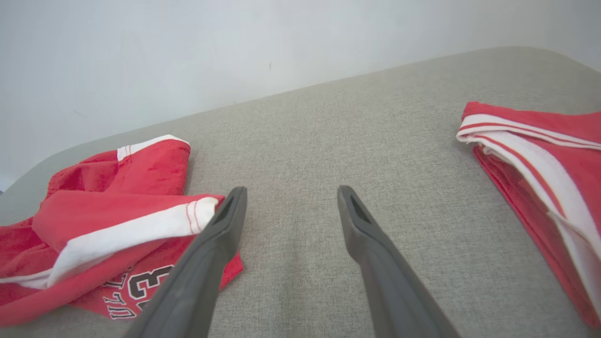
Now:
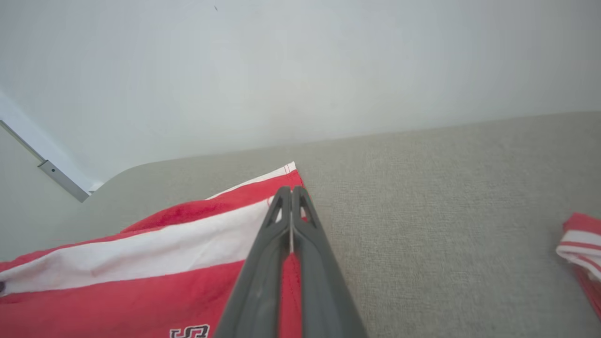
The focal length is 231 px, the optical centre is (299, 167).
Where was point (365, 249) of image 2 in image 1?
[294, 169]
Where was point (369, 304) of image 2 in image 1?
[296, 211]
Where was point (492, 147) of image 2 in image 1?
[410, 78]
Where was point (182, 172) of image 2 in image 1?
[111, 143]
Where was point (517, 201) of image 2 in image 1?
[427, 112]
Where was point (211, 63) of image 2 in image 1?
[134, 26]
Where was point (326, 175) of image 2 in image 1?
[260, 120]
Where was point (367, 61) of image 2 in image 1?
[298, 16]
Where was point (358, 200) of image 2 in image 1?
[290, 133]
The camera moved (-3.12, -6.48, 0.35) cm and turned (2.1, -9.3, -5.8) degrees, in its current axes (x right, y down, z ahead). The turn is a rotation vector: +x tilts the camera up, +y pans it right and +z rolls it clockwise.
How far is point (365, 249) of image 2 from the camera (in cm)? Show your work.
In image 1: (294, 169)
Lens distortion: small
Corrected for the turn = (294, 169) rotated by (-2.1, 9.3, 5.8) degrees = (331, 179)
Disparity in y = 179 - 249 = -70 px
Pixels from centre = 179 - 167 = 12 px
Depth = (focal length * move down - pixels from centre * move ahead) / disparity = (231 * (-6.48) - 12 * 0.35) / (-70) = (-1496.88 - 4.2) / (-70) = -1501.08 / (-70) = 21.4 cm
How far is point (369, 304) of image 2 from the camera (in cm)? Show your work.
In image 1: (296, 211)
Lens distortion: small
Corrected for the turn = (296, 211) rotated by (-2.1, 9.3, 5.8) degrees = (329, 222)
Disparity in y = 222 - 304 = -82 px
Pixels from centre = 222 - 167 = 55 px
Depth = (focal length * move down - pixels from centre * move ahead) / disparity = (231 * (-6.48) - 55 * 0.35) / (-82) = (-1496.88 - 19.25) / (-82) = -1516.13 / (-82) = 18.5 cm
